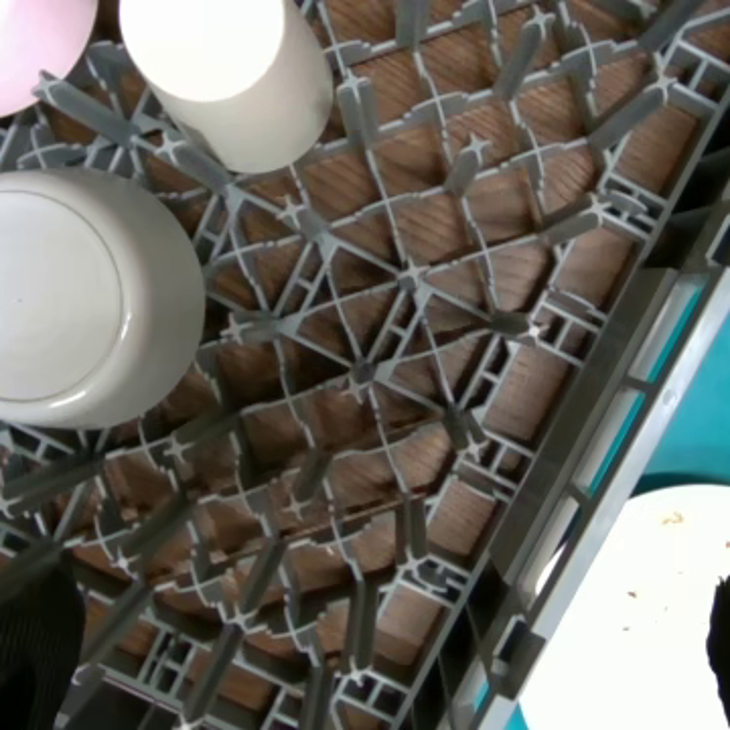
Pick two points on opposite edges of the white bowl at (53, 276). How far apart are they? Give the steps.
Real size ≈ 10.0 cm
Edges: (52, 171), (52, 426)
Apparent size = 426 - 171 = 255 px
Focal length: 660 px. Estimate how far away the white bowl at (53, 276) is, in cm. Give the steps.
Depth = focal length × real size / apparent size = 660 × 10.0 / 255 = 25.9 cm
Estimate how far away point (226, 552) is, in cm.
35.7
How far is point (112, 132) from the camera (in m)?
0.308
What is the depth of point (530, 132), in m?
0.324
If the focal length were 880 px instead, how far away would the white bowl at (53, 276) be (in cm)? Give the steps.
Depth = focal length × real size / apparent size = 880 × 10.0 / 255 = 34.5 cm
